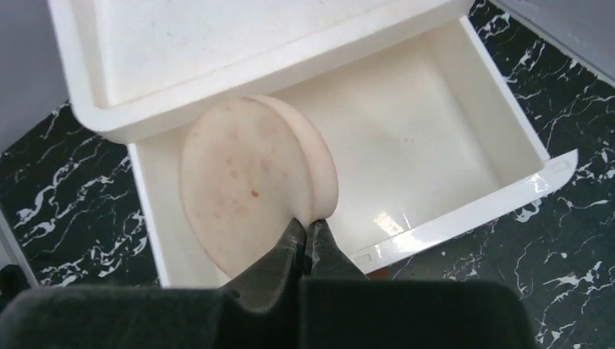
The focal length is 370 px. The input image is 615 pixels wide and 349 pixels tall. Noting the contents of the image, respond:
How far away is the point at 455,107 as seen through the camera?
0.921 ft

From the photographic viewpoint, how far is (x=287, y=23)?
242 mm

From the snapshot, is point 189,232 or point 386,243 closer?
point 386,243

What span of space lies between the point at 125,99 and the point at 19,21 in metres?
0.382

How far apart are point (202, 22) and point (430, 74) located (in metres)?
0.176

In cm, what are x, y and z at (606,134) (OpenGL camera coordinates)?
(34.7, 4.7, -40.3)

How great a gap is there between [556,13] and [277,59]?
0.419m

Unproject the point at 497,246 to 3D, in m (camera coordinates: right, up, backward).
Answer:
(0.212, -0.080, -0.393)

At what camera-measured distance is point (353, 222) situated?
0.270 meters

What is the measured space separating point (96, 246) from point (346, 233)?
1.276ft

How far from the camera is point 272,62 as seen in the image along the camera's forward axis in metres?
0.226

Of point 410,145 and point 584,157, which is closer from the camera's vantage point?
point 410,145

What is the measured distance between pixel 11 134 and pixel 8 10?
197 millimetres

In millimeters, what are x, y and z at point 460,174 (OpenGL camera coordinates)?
(114, 0, -267)

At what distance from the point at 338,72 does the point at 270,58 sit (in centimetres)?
9.1

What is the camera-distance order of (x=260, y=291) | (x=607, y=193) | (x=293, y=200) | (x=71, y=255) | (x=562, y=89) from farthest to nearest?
(x=71, y=255)
(x=562, y=89)
(x=607, y=193)
(x=293, y=200)
(x=260, y=291)

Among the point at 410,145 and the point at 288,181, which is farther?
the point at 410,145

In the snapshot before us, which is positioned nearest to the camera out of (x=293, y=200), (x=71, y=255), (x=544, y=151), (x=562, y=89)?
(x=293, y=200)

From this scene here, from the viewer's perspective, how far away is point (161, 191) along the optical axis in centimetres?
26.1

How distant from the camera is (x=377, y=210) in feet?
0.880

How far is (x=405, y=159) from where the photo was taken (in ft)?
0.903

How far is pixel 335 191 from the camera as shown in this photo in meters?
0.144

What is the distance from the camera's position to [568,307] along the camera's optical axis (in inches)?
14.19
